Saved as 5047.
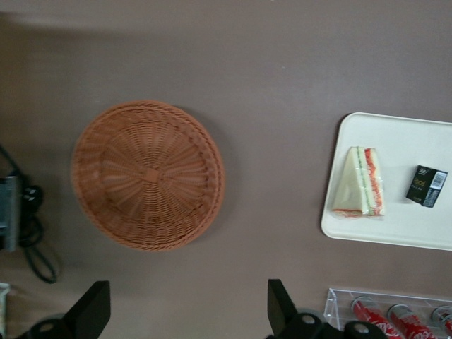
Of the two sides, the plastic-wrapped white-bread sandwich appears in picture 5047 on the right.
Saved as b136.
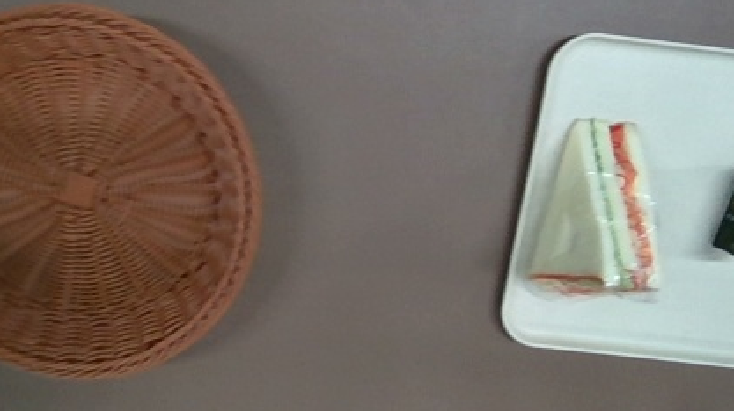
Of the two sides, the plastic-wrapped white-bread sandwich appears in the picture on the right.
